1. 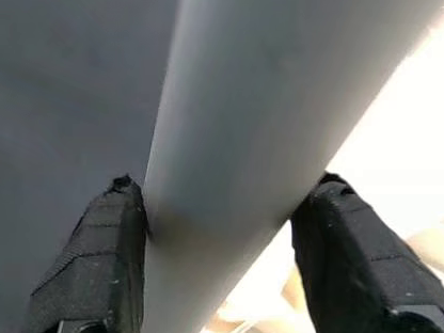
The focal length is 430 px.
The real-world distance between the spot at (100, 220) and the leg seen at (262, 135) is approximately 32 mm.
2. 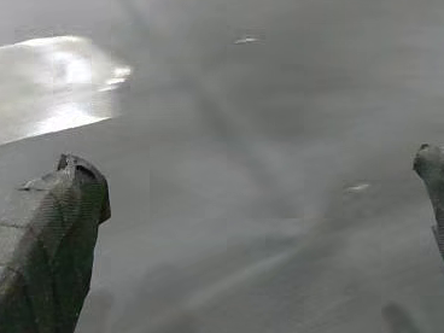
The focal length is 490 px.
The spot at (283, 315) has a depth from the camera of 135 mm.
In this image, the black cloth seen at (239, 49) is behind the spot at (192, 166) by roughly 49 mm.
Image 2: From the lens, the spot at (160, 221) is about 154 mm away.
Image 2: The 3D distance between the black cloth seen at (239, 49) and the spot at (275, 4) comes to 49 mm.
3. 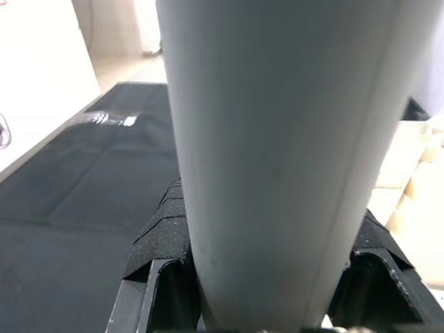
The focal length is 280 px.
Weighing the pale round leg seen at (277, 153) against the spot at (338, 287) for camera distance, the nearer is the pale round leg seen at (277, 153).
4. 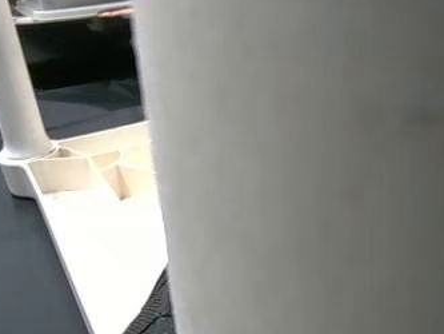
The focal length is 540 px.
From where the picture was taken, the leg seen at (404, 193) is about 40 mm away.
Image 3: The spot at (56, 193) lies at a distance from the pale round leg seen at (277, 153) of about 556 mm.
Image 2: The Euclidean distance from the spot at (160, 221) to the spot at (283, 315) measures 46 mm.
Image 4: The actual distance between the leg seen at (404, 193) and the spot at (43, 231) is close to 459 mm.
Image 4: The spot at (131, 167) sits 478 mm from the camera.
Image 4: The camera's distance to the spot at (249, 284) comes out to 47 mm.
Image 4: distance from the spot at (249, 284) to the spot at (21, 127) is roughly 490 mm
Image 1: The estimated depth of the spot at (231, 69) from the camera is 62 mm.
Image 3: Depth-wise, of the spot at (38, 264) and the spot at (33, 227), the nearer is the spot at (38, 264).
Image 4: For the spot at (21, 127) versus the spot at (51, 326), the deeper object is the spot at (21, 127).
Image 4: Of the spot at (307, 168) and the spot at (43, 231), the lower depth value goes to the spot at (307, 168).
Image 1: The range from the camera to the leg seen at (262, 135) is 67 mm.
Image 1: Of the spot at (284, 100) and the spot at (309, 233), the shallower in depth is the spot at (284, 100).
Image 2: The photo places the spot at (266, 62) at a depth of 215 mm.
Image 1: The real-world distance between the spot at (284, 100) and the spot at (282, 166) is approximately 13 mm.
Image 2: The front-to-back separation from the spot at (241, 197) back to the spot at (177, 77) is 42 mm.
